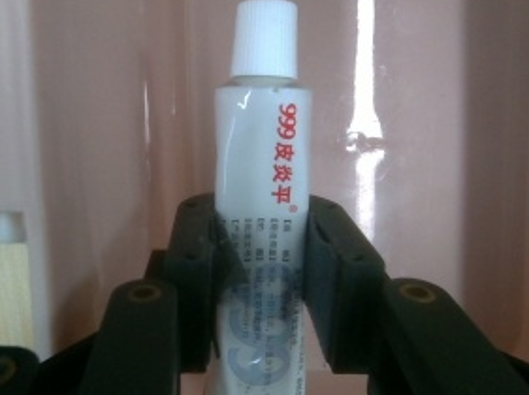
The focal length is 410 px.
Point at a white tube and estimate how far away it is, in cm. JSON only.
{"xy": [262, 189], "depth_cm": 7.5}
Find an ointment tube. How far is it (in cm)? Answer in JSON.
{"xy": [262, 162], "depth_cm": 7.5}
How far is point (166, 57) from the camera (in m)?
0.178
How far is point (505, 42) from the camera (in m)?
0.165
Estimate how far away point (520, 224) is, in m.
0.171
